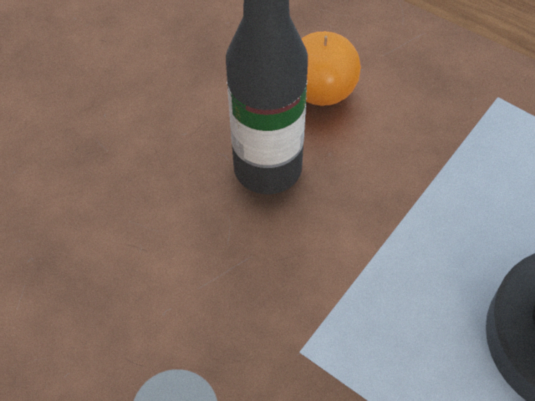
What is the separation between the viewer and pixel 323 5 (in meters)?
0.796

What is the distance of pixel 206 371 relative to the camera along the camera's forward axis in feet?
1.953

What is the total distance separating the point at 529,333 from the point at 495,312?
0.028 meters

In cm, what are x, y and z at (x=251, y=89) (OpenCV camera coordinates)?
(-1.2, -7.9, 56.4)

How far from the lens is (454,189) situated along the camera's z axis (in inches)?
26.74

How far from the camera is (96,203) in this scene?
0.674 m

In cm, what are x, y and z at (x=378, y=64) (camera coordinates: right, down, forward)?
(10.5, -12.9, 75.4)

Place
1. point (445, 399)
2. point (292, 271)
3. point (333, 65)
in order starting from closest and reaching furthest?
point (445, 399)
point (292, 271)
point (333, 65)

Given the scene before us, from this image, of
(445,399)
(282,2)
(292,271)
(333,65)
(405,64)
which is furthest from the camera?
(405,64)

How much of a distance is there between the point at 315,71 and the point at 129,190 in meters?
0.189

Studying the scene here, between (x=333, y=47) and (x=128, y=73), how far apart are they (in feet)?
0.654

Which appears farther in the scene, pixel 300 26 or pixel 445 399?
pixel 300 26

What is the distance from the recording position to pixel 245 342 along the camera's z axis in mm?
607

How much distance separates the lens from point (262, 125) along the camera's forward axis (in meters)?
0.597

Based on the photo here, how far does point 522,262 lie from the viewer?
604 mm

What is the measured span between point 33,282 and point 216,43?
0.290 m

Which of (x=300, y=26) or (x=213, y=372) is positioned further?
(x=300, y=26)

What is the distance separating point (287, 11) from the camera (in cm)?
53.0

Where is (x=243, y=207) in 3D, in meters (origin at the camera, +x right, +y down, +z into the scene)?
(-0.020, 0.006, 0.671)

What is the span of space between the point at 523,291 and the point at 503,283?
15mm

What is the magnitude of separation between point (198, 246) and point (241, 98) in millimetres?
138

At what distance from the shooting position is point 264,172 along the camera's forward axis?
0.650m
